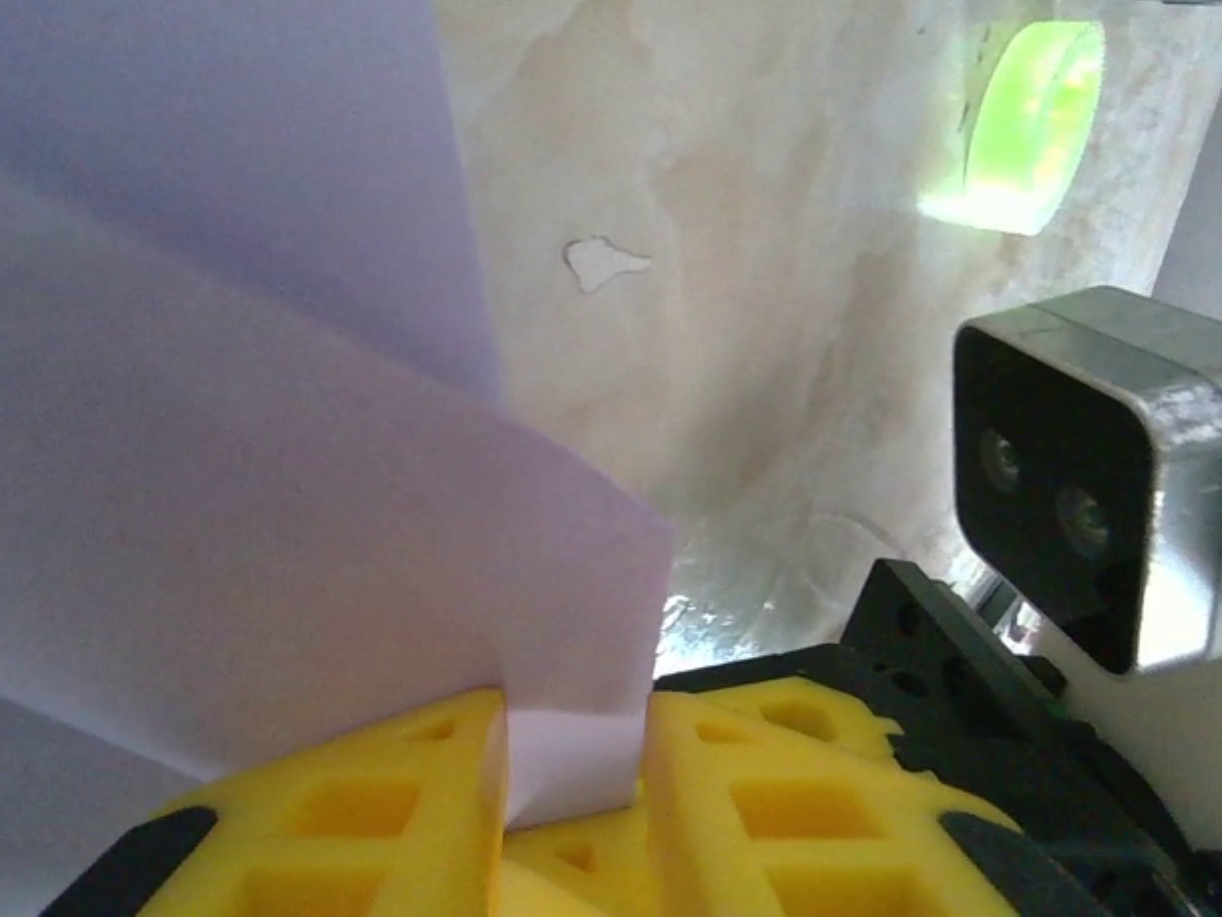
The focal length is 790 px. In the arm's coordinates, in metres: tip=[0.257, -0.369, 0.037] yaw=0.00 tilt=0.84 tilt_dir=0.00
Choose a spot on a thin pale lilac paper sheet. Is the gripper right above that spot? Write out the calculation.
Thin pale lilac paper sheet: pixel (236, 539)
Going straight down, the gripper lands at: (536, 701)
Gap right in the image ~ -0.027 m
Gap up in the image ~ 0.032 m
Image right, in the arm's axes = (cos(yaw), sin(yaw)) = (cos(0.00), sin(0.00)) = (1.000, 0.000)
Image up, in the arm's axes = (-sin(yaw), cos(yaw)) = (0.000, 1.000)
Move = gap right * image right + gap up * image up = -0.027 * (1.000, 0.000) + 0.032 * (0.000, 1.000) = (-0.027, 0.032) m
Target = tip + move = (0.257, -0.369) + (-0.027, 0.032) = (0.230, -0.337) m
Distance to move = sqrt((-0.027)**2 + 0.032**2) = 0.042 m
Lined up (within 0.02 m)? 0.042 >= 0.02, so no
